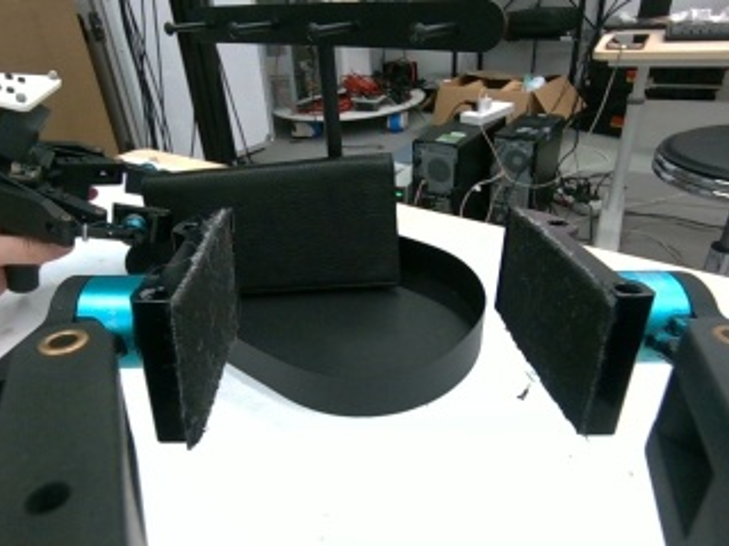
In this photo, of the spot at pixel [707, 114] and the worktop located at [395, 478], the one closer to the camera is the worktop located at [395, 478].
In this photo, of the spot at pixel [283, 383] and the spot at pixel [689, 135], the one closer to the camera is the spot at pixel [283, 383].
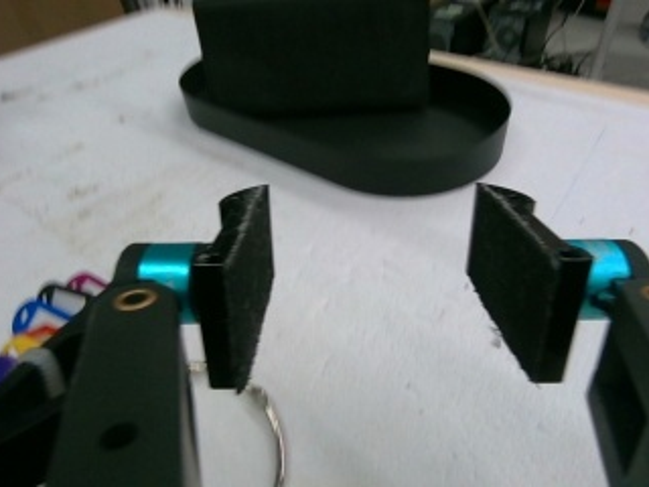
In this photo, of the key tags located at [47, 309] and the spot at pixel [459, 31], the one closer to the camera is the key tags located at [47, 309].
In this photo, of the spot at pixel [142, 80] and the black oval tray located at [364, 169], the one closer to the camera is the black oval tray located at [364, 169].
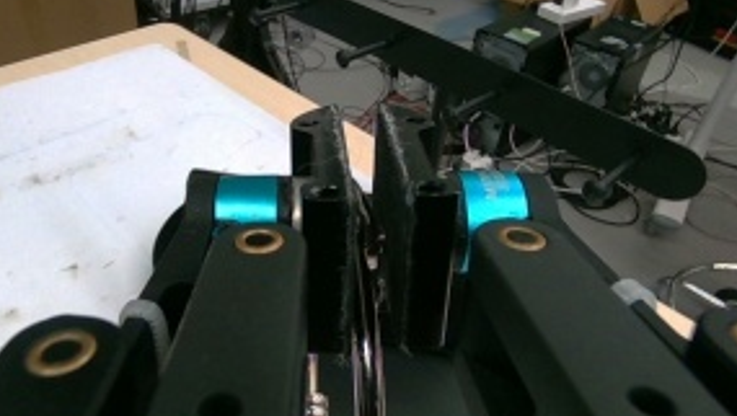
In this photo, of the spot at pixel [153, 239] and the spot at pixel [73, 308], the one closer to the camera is the spot at pixel [73, 308].
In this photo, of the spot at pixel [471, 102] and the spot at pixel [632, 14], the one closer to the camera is the spot at pixel [471, 102].
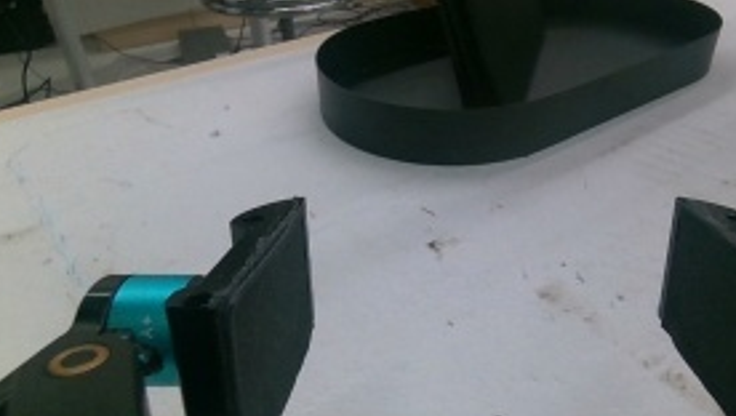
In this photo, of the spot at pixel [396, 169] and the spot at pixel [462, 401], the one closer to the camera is the spot at pixel [462, 401].
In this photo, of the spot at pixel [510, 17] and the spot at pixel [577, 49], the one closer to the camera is the spot at pixel [510, 17].
